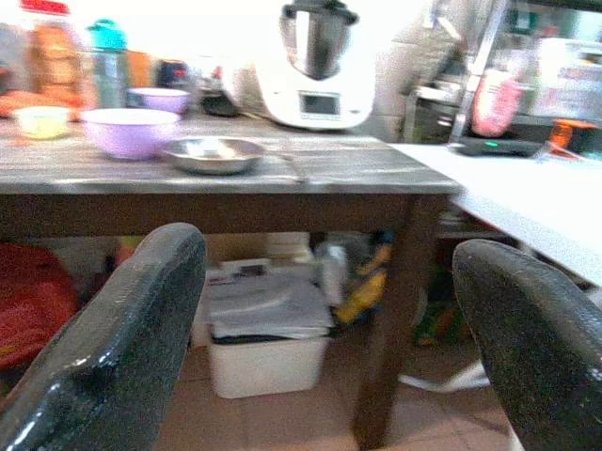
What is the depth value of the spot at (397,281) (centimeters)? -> Roughly 70.8 cm.
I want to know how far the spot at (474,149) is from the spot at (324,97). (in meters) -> Close to 0.359 m.
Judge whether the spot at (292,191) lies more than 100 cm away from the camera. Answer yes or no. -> no
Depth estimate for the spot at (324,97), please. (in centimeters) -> I'd say 90.6 cm.
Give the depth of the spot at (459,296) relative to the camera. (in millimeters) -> Roughly 100 mm.
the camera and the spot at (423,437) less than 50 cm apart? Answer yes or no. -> no
